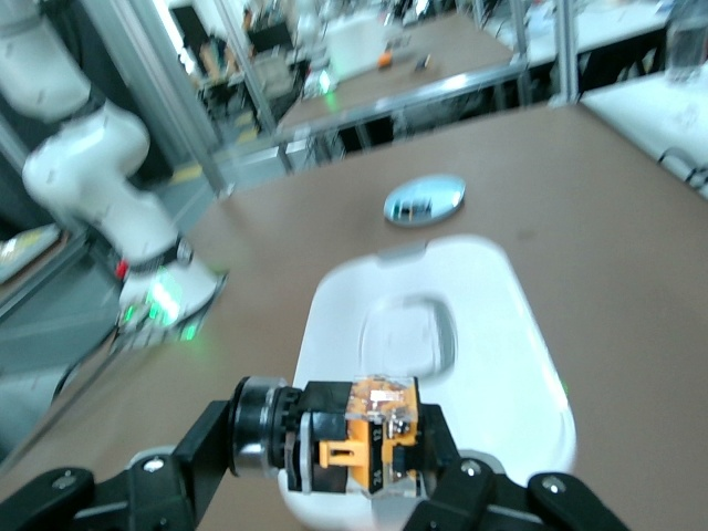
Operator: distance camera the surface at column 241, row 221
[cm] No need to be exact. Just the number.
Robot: 125
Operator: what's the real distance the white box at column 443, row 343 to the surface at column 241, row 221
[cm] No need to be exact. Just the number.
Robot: 98
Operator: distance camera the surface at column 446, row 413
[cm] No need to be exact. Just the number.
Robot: 34
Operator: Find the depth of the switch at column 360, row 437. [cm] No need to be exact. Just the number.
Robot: 14
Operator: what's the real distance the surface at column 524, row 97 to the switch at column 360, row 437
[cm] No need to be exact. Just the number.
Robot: 202
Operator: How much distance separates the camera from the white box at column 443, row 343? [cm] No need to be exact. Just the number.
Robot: 39
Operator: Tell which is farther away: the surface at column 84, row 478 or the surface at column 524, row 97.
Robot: surface at column 524, row 97
